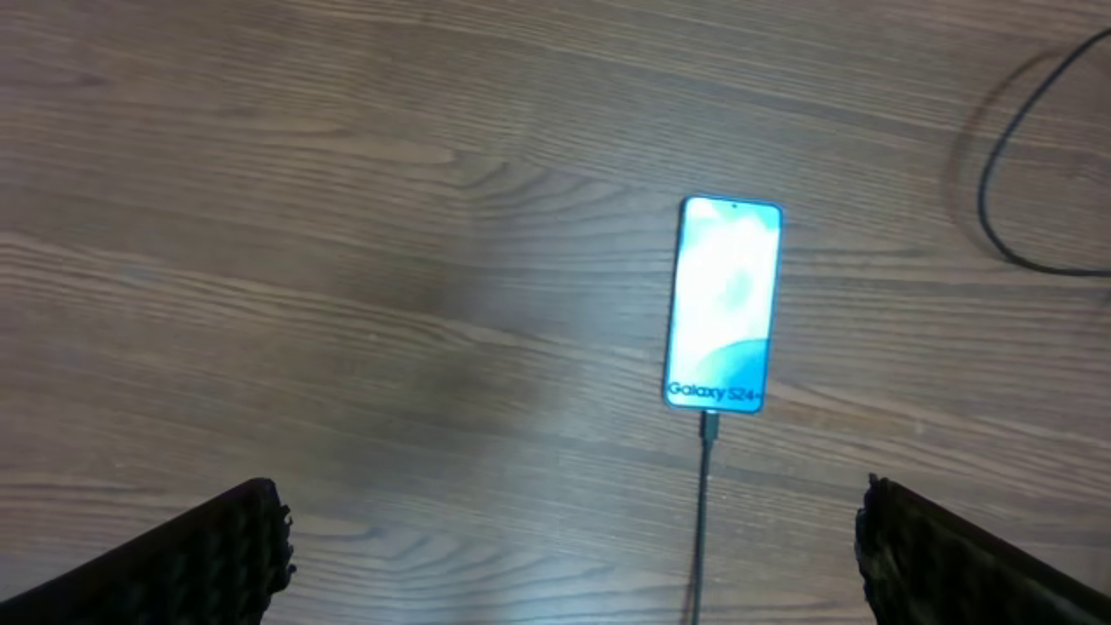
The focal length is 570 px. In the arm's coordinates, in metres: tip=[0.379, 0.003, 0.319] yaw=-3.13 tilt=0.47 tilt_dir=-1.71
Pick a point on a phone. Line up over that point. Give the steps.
Phone: at (726, 257)
Spot straight below the gripper: (521, 360)
Offset right in the picture: about 0.150 m
Offset up in the picture: about 0.078 m
Picture right, in the arm's axes = (cos(yaw), sin(yaw)) = (cos(-3.13), sin(-3.13)) = (-1.000, -0.012)
Picture up, in the arm's axes = (-sin(yaw), cos(yaw)) = (0.012, -1.000)
Move = offset right * picture right + offset up * picture up = 0.150 * (-1.000, -0.012) + 0.078 * (0.012, -1.000) = (-0.149, -0.080) m
Goal = tip + move = (0.379, 0.003) + (-0.149, -0.080) = (0.230, -0.077) m
Length of the move = sqrt((-0.149)^2 + (-0.080)^2) = 0.169 m
Lined up already (within 0.02 m)? 0.169 >= 0.02, so no
